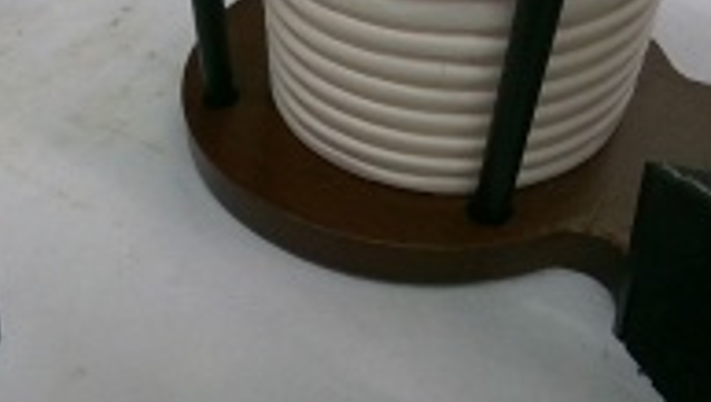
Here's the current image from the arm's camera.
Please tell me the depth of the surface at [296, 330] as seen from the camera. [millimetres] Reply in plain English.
The depth is 146 millimetres.

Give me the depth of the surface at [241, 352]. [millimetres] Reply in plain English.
It's 142 millimetres away.

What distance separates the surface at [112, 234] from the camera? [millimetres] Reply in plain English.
About 162 millimetres from the camera.

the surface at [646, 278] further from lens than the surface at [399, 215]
No.

